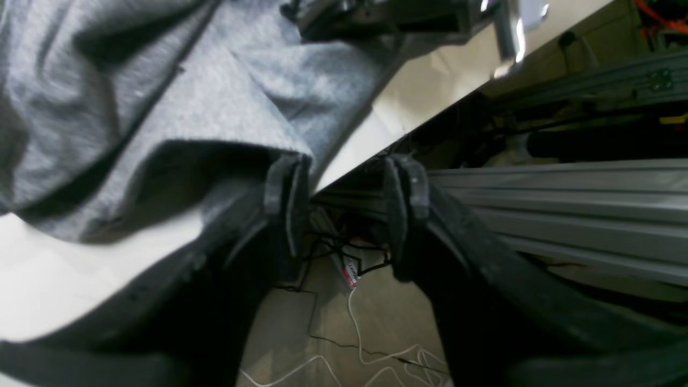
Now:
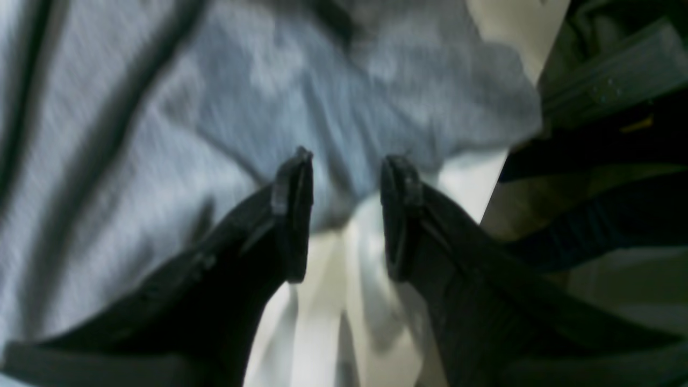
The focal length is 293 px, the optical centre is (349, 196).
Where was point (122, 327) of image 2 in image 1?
on the gripper
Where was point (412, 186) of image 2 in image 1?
on the gripper
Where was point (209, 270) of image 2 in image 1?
on the gripper
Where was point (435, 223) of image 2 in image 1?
on the gripper
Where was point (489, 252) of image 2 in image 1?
on the gripper
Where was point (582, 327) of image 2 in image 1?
on the gripper
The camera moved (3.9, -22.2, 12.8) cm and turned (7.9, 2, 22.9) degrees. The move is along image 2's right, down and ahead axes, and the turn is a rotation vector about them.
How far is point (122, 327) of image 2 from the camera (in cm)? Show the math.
Match in image 1: it moves with the camera, so can't triangulate
Depth ≈ 4.9 cm
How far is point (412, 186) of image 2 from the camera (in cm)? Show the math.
Match in image 1: it moves with the camera, so can't triangulate
Depth ≈ 8.3 cm
